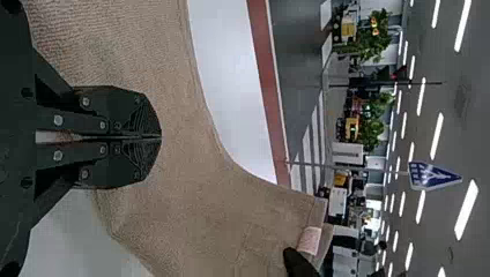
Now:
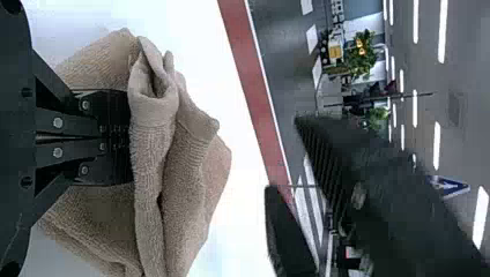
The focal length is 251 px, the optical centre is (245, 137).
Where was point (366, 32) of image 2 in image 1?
[383, 12]
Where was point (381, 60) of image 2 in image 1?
[395, 43]
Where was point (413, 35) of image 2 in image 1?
[431, 20]
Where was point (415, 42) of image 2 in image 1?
[432, 27]
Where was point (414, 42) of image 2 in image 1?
[431, 27]
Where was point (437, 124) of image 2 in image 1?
[440, 115]
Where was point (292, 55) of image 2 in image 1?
[304, 28]
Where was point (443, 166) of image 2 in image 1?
[439, 157]
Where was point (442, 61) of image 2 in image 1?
[457, 51]
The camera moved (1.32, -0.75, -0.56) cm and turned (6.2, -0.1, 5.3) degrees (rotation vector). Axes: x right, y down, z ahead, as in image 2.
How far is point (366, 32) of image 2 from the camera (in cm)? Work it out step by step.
Same point in image 1: (383, 12)
Lens distortion: small
With the camera's turn undone = (383, 12) rotated by (-6.2, 0.1, -5.3) degrees = (367, 33)
Shift in x = 367 - 366 = 1 px, too small to triangulate
Estimated depth: about 952.3 cm
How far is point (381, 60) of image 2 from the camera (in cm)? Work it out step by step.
Same point in image 1: (395, 43)
Lens distortion: small
With the camera's turn undone = (395, 43) rotated by (-6.2, 0.1, -5.3) degrees = (382, 60)
Shift in x = 382 - 381 = 1 px, too small to triangulate
Estimated depth: about 1256.1 cm
